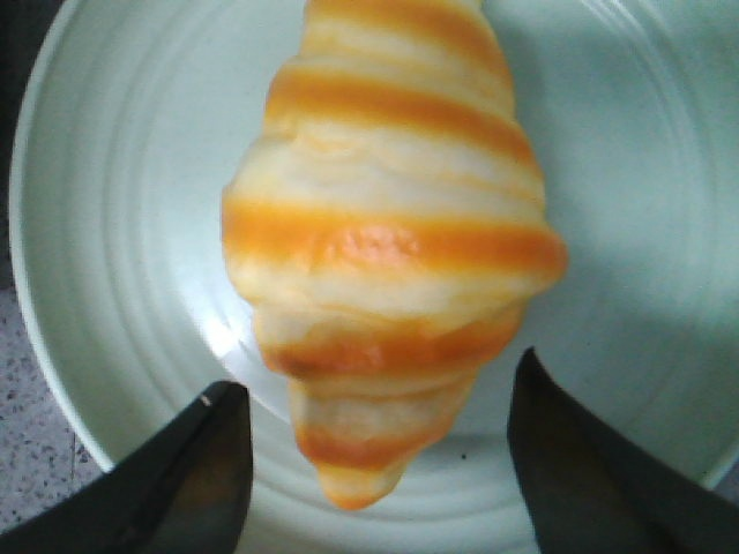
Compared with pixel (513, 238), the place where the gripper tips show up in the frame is lower.
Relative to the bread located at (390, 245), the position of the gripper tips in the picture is lower.
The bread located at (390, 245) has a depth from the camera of 5 in.
